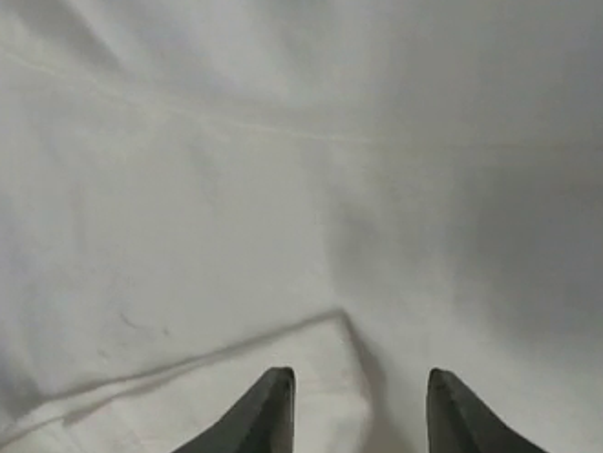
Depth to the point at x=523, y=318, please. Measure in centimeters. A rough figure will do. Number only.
15
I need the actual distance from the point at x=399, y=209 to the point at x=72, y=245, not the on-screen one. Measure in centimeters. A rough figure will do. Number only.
11
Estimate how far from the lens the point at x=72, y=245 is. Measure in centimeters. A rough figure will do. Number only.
22
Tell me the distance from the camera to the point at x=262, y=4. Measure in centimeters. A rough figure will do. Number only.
15
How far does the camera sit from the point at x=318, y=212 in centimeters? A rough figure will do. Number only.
17
